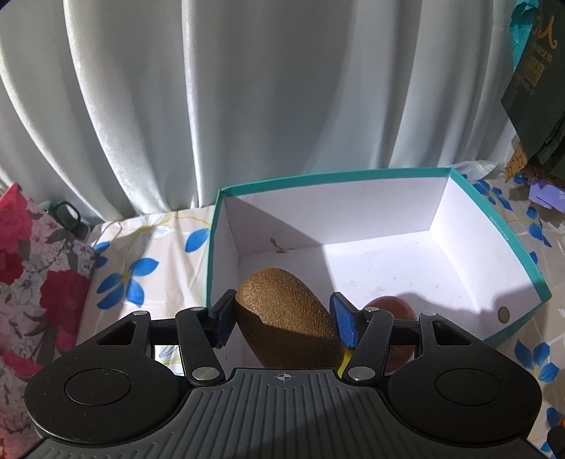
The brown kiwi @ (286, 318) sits 116 mm from the camera.
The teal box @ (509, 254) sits 194 mm from the camera.
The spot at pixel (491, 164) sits 424 mm from the camera.
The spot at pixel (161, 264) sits 339 mm from the camera.
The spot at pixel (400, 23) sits 266 mm from the camera.
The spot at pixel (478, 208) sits 238 mm from the camera.
